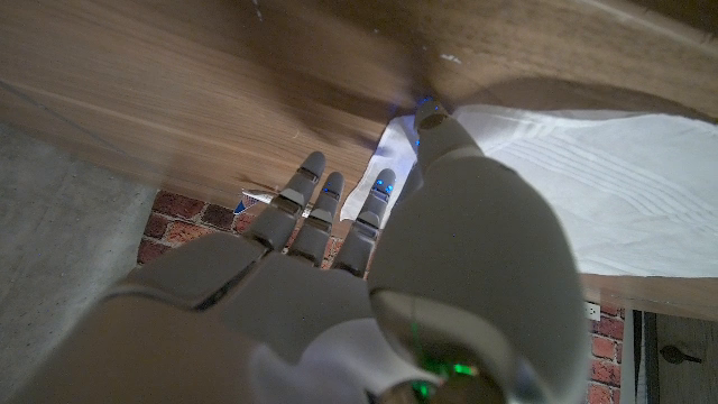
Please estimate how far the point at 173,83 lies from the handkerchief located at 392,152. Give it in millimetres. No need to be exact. 161
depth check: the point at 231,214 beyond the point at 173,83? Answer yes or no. Yes
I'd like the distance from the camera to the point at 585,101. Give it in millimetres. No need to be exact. 109
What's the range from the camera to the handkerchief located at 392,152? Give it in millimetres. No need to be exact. 183
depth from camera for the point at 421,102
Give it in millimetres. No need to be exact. 131
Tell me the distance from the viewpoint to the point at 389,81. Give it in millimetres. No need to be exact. 125
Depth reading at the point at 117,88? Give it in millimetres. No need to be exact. 202
